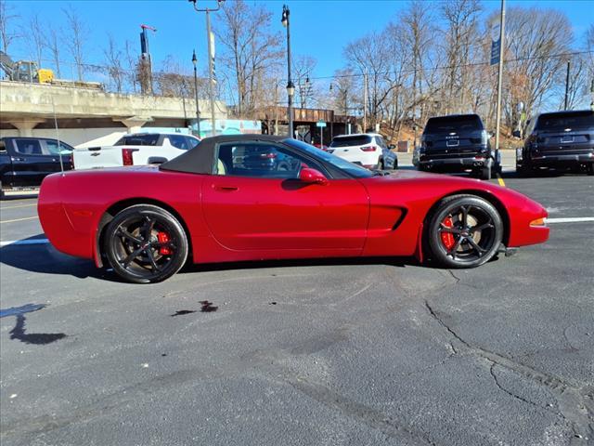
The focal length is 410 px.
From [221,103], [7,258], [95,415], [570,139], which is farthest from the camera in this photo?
[221,103]

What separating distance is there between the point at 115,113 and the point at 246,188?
92.4 ft

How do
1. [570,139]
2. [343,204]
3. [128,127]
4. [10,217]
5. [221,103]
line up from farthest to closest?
[221,103] → [128,127] → [570,139] → [10,217] → [343,204]

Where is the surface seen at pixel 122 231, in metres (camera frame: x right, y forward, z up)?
(-1.62, 3.83, -0.08)

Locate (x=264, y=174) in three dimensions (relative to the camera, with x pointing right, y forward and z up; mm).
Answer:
(-302, 3900, 459)

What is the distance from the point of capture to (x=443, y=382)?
215 cm

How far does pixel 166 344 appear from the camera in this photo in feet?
8.92

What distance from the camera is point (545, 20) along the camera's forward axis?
6028 cm

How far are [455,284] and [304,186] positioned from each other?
155cm

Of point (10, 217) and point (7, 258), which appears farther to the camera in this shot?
point (10, 217)

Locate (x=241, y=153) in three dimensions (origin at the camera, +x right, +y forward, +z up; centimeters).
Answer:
(-54, 403, 67)

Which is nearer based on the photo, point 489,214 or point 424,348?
point 424,348

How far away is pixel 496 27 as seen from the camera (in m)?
19.6

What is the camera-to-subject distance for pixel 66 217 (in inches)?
153

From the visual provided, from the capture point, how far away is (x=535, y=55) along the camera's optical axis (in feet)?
199

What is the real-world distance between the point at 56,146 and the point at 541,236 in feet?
45.0

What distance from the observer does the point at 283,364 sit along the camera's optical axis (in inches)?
94.7

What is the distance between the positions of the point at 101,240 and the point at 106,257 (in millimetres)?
220

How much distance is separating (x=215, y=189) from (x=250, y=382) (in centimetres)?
201

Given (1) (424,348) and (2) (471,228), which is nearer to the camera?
(1) (424,348)

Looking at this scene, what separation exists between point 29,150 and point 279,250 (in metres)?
11.4

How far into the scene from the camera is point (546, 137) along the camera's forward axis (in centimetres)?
1055

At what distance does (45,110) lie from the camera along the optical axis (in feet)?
80.6
